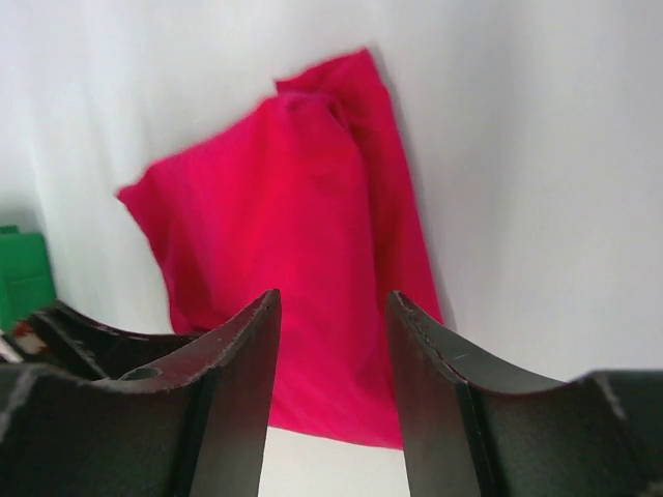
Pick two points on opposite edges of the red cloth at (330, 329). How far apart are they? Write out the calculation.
Real size: about 19.3 cm
Edge pixels: (242, 119), (379, 445)
Size in the image = sqrt((379 - 242)^2 + (445 - 119)^2) = 354 px
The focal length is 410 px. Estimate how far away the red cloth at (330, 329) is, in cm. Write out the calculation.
Distance from the camera = focal length * real size / size in the image = 410 * 19.3 / 354 = 22.4 cm
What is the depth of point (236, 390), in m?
0.084
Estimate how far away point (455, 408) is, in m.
0.063
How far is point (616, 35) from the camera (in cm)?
16.0
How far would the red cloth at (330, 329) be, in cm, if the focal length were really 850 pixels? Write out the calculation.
Distance from the camera = focal length * real size / size in the image = 850 * 19.3 / 354 = 46.3 cm
